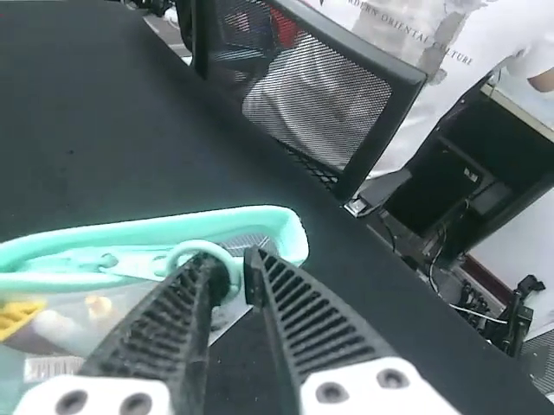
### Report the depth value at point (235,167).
0.525 m.

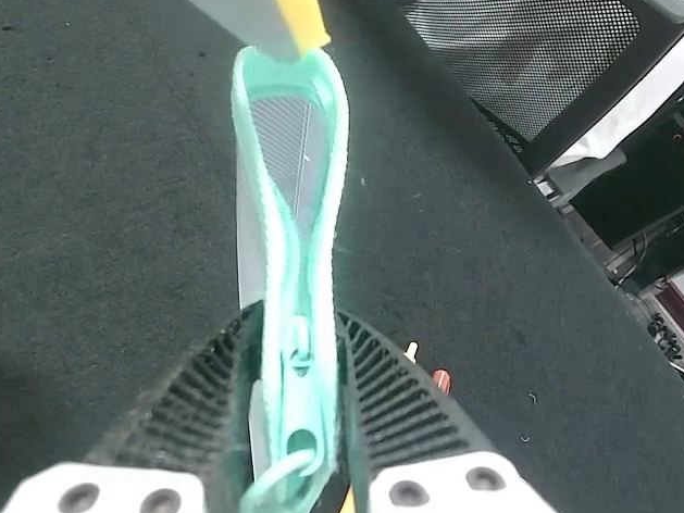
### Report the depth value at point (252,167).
0.123 m.

